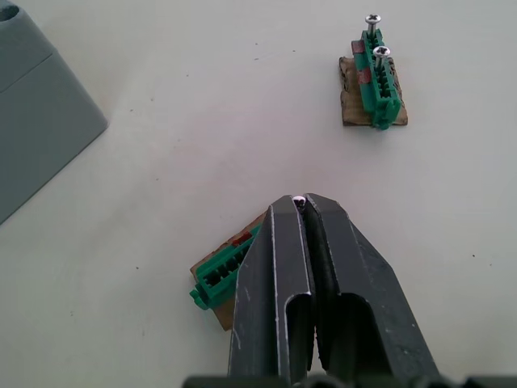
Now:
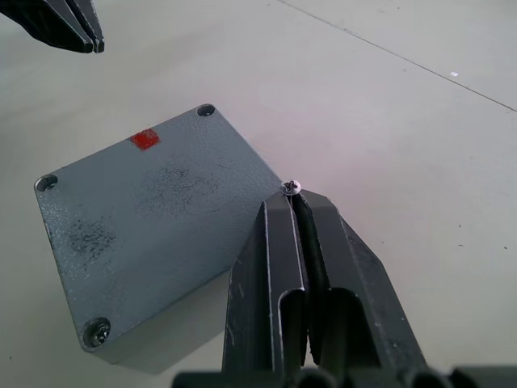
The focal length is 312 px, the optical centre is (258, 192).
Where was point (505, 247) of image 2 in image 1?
[292, 52]
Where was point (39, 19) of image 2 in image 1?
out of view
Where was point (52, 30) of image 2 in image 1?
out of view
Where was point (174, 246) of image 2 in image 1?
out of view
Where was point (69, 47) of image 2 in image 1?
out of view
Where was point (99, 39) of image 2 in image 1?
out of view
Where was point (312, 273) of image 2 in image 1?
on the gripper
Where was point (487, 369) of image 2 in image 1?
on the gripper
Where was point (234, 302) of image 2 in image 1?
on the gripper
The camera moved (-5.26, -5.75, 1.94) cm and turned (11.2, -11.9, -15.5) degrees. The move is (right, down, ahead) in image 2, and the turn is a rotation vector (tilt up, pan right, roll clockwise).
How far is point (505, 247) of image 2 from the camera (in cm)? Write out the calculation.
In image 1: (292, 52)
Lens distortion: too large to triangulate
Depth by eye ≈ 14.9 cm
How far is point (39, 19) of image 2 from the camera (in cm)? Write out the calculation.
In image 1: out of view, so can't triangulate
Depth by eye ≈ 12.4 cm
